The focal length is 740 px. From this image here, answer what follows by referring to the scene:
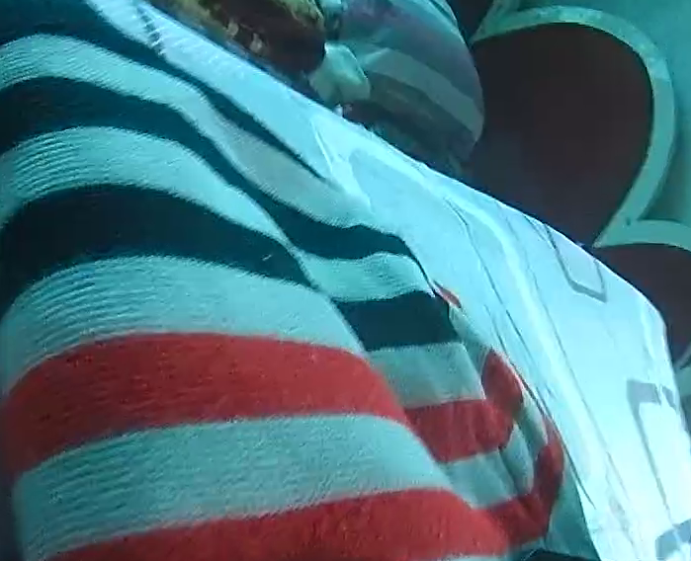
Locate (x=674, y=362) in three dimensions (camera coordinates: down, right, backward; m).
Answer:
(0.158, 0.752, -1.543)

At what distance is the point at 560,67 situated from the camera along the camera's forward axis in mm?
1774

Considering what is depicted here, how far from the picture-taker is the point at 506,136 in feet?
5.944

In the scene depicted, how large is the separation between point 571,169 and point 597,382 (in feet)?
4.046

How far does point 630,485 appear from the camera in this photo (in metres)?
0.553

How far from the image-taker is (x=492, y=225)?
569 millimetres

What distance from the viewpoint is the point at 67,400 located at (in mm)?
123

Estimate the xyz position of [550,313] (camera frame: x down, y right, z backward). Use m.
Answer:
(0.022, 0.165, -0.575)

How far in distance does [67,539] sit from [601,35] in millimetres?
1892

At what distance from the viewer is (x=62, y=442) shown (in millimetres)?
120

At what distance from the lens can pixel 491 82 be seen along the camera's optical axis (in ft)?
6.078

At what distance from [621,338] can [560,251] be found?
0.423 ft

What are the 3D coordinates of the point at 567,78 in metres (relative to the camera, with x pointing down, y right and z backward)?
(-0.523, 0.569, -1.760)

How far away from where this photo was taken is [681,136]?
5.381 feet

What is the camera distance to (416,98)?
1.496m
